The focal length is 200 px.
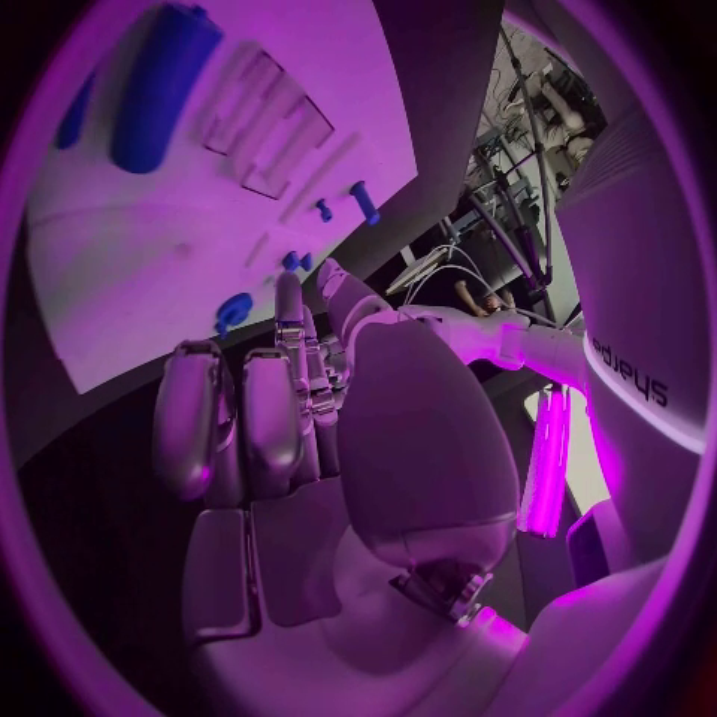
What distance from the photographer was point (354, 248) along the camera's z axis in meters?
0.41

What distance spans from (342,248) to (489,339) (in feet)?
1.16

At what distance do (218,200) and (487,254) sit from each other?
1.64 meters

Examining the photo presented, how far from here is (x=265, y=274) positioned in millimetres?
265

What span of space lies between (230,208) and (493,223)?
0.72 meters

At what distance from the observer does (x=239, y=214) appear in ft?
0.48

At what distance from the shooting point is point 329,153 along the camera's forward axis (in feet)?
0.48

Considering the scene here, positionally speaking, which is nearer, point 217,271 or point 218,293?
point 217,271

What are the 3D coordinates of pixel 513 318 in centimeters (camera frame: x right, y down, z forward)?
(38.1, -7.3, 38.4)

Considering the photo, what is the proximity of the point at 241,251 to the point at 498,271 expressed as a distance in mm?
1658

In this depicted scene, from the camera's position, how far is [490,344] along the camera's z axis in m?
0.39

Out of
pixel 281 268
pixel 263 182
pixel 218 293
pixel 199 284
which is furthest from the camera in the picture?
pixel 281 268

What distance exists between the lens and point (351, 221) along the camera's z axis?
0.938ft

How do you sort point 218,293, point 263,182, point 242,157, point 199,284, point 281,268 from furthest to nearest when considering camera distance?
point 281,268, point 218,293, point 199,284, point 263,182, point 242,157

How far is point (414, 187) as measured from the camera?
30.1 cm

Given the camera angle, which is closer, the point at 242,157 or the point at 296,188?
the point at 242,157

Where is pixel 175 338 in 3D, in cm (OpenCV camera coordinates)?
(-25.0, -2.1, 21.6)

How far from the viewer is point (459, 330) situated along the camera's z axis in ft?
1.16

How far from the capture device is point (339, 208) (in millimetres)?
230

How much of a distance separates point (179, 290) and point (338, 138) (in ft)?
0.65

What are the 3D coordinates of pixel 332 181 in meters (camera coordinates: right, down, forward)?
(-0.021, -0.146, 0.176)

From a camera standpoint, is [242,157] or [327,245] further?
[327,245]

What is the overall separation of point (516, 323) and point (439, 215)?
0.35 meters
